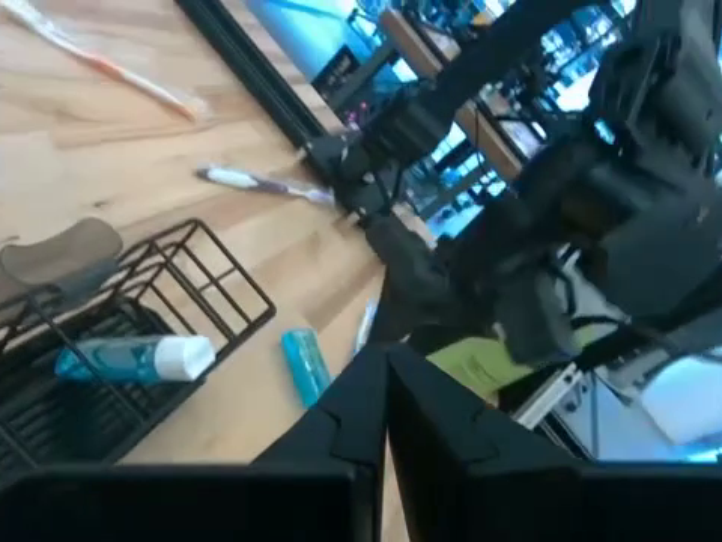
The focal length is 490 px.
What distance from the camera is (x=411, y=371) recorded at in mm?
89

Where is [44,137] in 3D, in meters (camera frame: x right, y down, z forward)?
(-0.244, -0.103, 0.365)

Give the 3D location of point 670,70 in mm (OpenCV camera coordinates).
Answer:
(171, -111, 274)

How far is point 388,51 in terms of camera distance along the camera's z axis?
6.188 feet

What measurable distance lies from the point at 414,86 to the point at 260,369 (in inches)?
15.22

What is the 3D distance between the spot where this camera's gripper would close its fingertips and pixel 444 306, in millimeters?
226

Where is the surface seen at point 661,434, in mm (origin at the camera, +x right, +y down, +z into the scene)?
(2472, 1348, 4056)

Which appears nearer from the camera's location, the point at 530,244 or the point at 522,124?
the point at 530,244

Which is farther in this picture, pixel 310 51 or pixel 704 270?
pixel 310 51

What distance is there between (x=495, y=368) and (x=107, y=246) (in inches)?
14.82

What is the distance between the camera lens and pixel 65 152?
37.2cm

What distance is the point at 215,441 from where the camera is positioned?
326 mm

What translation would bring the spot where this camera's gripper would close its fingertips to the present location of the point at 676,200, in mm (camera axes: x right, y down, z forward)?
(149, -55, 135)

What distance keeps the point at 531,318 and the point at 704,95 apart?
6.28 inches

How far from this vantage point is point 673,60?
10.81 inches

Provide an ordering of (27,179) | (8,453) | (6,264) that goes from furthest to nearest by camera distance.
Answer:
(27,179) → (8,453) → (6,264)

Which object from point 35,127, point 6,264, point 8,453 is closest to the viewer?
point 6,264

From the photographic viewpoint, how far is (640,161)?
26.7 centimetres

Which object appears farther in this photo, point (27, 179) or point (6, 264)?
point (27, 179)

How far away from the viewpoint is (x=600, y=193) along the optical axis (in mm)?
266

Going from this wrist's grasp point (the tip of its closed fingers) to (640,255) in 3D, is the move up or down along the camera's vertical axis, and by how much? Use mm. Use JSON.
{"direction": "up", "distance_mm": 28}

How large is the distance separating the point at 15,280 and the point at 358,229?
0.478 meters

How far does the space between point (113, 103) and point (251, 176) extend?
0.147m

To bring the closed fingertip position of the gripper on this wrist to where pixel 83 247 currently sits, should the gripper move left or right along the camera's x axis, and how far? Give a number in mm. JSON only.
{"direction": "left", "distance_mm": 141}

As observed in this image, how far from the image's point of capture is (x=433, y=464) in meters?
0.070

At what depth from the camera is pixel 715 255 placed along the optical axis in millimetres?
258

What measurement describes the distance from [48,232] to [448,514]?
34.8 cm
